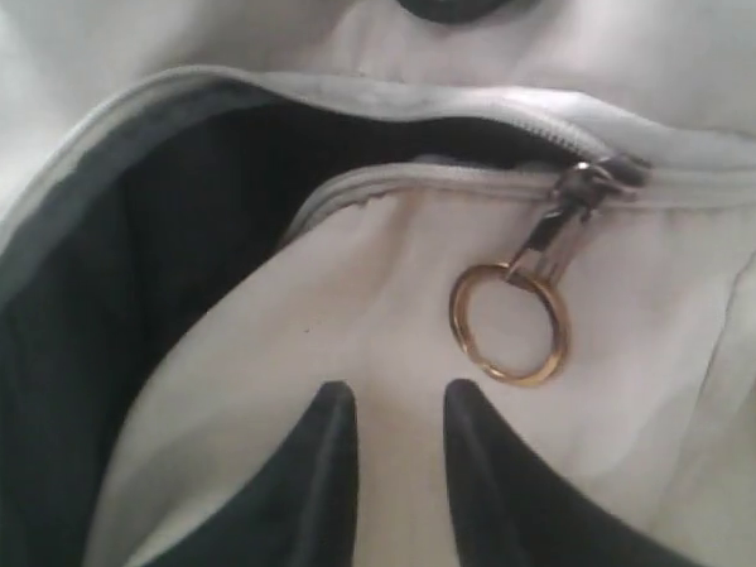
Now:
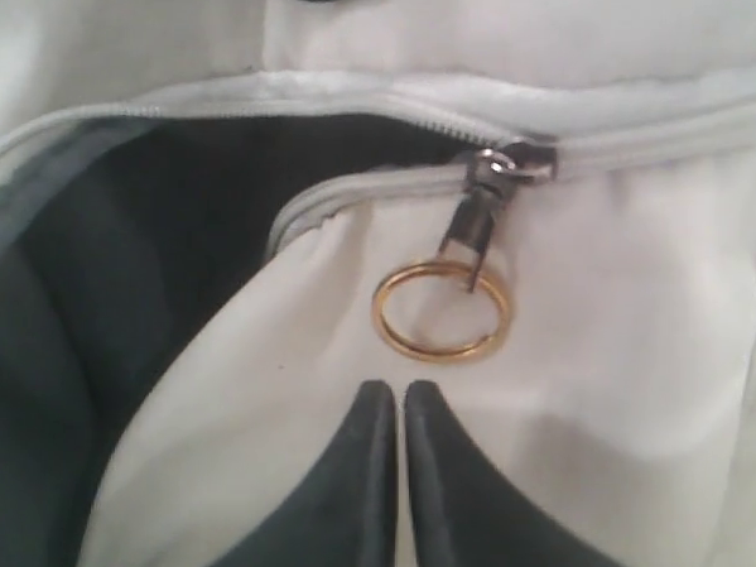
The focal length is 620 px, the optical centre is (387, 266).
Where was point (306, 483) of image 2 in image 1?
on the gripper
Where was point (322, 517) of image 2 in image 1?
on the gripper
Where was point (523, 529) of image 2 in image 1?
on the gripper
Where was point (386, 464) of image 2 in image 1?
on the gripper
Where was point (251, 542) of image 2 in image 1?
on the gripper
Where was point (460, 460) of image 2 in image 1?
on the gripper
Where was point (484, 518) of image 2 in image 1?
on the gripper
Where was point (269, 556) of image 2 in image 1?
on the gripper
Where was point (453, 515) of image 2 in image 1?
on the gripper
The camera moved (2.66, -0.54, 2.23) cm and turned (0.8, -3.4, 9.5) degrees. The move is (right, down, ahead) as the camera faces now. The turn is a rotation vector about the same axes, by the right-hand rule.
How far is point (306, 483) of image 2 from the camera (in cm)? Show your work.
In image 1: it moves with the camera, so can't triangulate
Depth by eye ≈ 8.4 cm
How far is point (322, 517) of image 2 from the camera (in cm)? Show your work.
In image 1: it moves with the camera, so can't triangulate
Depth by eye ≈ 7.4 cm
